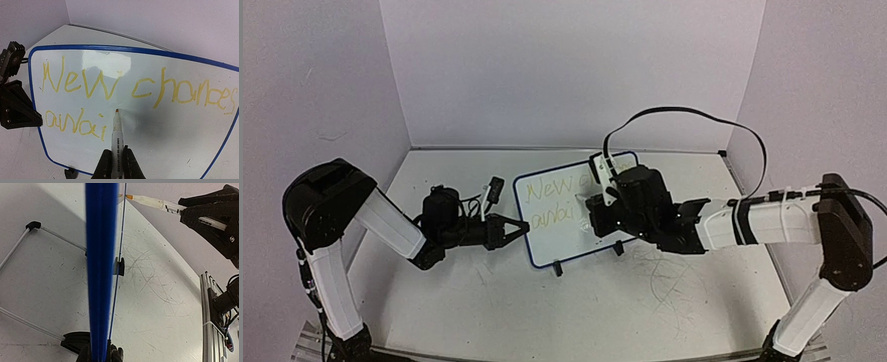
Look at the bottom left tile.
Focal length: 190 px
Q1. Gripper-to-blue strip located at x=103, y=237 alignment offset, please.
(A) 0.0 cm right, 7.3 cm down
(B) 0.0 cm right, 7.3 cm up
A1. (B)

